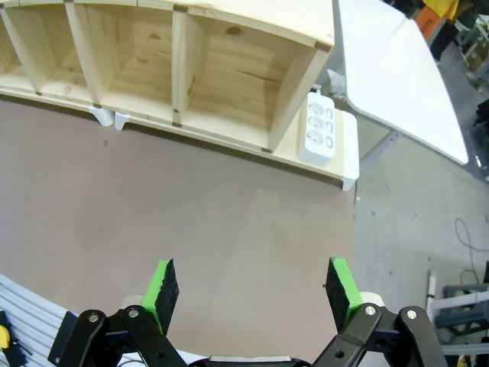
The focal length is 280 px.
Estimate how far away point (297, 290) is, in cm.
51.5
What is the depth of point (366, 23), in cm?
107.9
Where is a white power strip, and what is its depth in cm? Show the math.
Location: (319, 128)
Edges: (299, 128), (334, 128)
Apparent size = 334 - 299 = 35 px
True size ~ 7.8 cm
Distance from the camera = focal length * true size / apparent size = 280 * 7.8 / 35 = 62.4 cm
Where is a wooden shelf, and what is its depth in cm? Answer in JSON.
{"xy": [228, 47], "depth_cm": 54.4}
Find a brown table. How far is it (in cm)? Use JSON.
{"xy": [228, 206], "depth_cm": 55.7}
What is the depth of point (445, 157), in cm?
215.5
